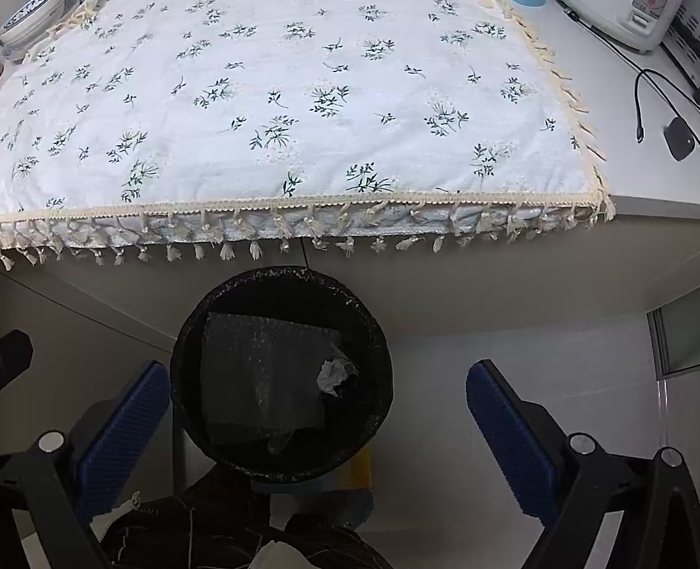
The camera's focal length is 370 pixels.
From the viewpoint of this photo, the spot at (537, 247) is 436 mm away.
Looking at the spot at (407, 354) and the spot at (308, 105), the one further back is the spot at (407, 354).
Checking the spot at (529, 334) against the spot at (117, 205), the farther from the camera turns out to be the spot at (529, 334).
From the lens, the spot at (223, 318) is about 490 mm away.
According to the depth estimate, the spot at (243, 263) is 466 mm from the camera.
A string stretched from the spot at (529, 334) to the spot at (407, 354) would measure 414 mm.
